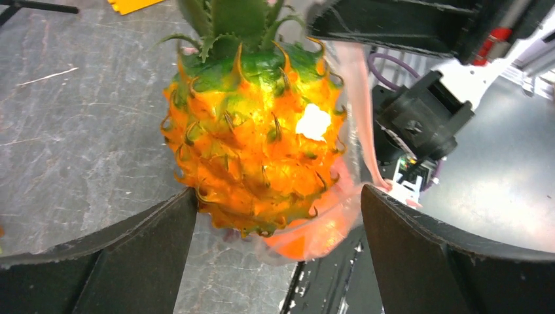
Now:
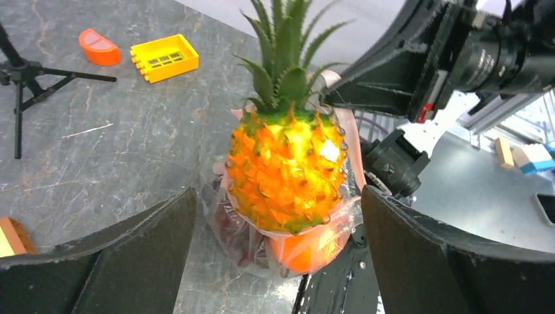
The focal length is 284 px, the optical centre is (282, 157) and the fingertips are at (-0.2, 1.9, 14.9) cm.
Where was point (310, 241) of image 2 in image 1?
[300, 234]
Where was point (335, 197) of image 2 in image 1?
[323, 186]
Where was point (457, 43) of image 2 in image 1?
out of view
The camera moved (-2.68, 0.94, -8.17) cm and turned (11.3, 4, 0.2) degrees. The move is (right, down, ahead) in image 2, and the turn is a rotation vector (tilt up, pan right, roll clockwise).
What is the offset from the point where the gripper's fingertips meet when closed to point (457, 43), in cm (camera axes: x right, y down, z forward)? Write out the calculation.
Match in image 1: out of view, so can't triangulate
Depth by eye ≈ 21.5 cm
Right of the camera ≈ 13.5 cm
Down from the camera ≈ -8.8 cm
From the fingertips = (right, down, depth) − fingertips = (13.5, -8.8, 21.5) − (-0.2, 1.9, 14.9) = (13.7, -10.7, 6.6) cm
Between the fingers? no
